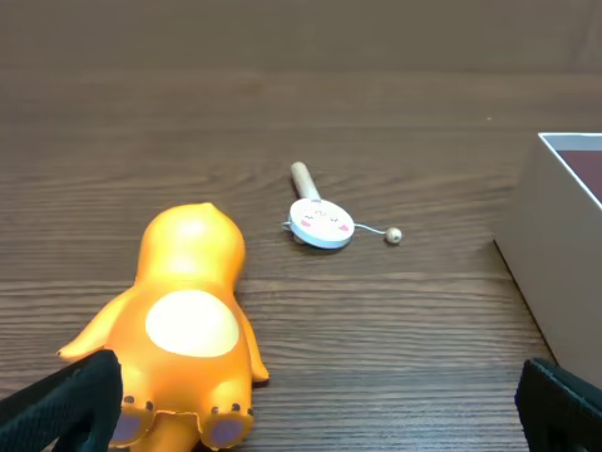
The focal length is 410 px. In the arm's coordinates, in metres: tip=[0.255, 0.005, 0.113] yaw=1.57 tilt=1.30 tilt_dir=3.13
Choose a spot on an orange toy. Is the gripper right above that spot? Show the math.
Orange toy: at (174, 328)
Where the gripper would land: below the picture
Error right in the picture ~ -0.058 m
Error up in the picture ~ 0.048 m
Picture right, in the arm's axes = (cos(yaw), sin(yaw)) = (cos(1.57), sin(1.57)) = (0.001, 1.000)
Picture up, in the arm's axes = (-sin(yaw), cos(yaw)) = (-1.000, 0.001)
Move = error right * picture right + error up * picture up = -0.058 * (0.001, 1.000) + 0.048 * (-1.000, 0.001) = (-0.048, -0.058) m
Goal = tip + move = (0.255, 0.005) + (-0.048, -0.058) = (0.207, -0.053) m
Distance to move = sqrt((-0.048)**2 + (-0.058)**2) = 0.075 m
Lined up (within 0.02 m)? 0.075 >= 0.02, so no
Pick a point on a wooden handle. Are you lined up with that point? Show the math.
Wooden handle: at (305, 187)
Where the gripper would land: below the picture
Error right in the picture ~ -0.011 m
Error up in the picture ~ 0.223 m
Picture right, in the arm's axes = (cos(yaw), sin(yaw)) = (cos(1.57), sin(1.57)) = (0.001, 1.000)
Picture up, in the arm's axes = (-sin(yaw), cos(yaw)) = (-1.000, 0.001)
Move = error right * picture right + error up * picture up = -0.011 * (0.001, 1.000) + 0.223 * (-1.000, 0.001) = (-0.223, -0.011) m
Goal = tip + move = (0.255, 0.005) + (-0.223, -0.011) = (0.032, -0.006) m
Distance to move = sqrt((-0.223)**2 + (-0.011)**2) = 0.223 m
Lined up (within 0.02 m)? 0.223 >= 0.02, so no
